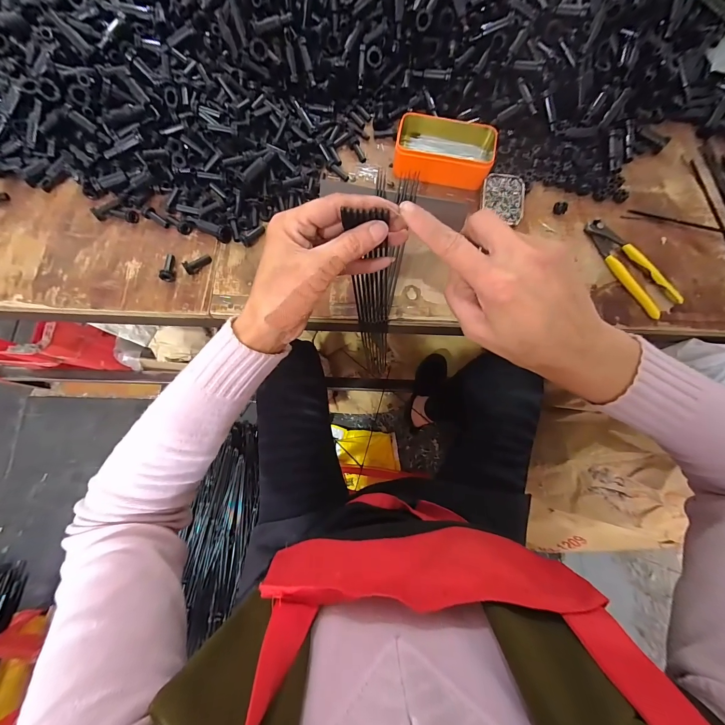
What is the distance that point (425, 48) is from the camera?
50.4cm

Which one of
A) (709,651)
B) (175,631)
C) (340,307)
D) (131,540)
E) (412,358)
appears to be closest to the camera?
(709,651)

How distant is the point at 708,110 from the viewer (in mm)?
509

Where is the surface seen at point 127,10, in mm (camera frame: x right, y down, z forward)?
(-339, -507, 464)

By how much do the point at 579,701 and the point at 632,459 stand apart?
0.429 metres

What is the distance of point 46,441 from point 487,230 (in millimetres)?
1467

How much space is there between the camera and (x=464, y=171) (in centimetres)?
47.3

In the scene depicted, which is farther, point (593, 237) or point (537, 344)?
point (593, 237)

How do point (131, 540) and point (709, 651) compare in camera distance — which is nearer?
point (709, 651)

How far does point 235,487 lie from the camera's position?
38.68 inches

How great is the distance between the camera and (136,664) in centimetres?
19.9

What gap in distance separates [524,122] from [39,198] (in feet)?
2.371

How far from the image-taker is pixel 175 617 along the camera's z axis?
9.80 inches

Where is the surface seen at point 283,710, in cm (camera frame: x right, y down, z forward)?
(-4.1, 17.9, 16.6)

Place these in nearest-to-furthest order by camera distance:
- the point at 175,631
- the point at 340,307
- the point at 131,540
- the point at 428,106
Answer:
the point at 175,631 → the point at 131,540 → the point at 340,307 → the point at 428,106

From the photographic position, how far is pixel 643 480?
0.456 metres

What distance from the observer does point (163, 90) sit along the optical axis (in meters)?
0.442

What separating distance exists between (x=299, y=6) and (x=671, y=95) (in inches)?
23.35

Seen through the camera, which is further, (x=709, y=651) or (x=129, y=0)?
(x=129, y=0)

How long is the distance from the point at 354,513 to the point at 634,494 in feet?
1.414

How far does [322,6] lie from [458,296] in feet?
1.852

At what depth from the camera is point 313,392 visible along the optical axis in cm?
49.8

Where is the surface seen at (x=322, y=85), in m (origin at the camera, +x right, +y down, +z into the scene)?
(-0.062, -0.425, 0.495)
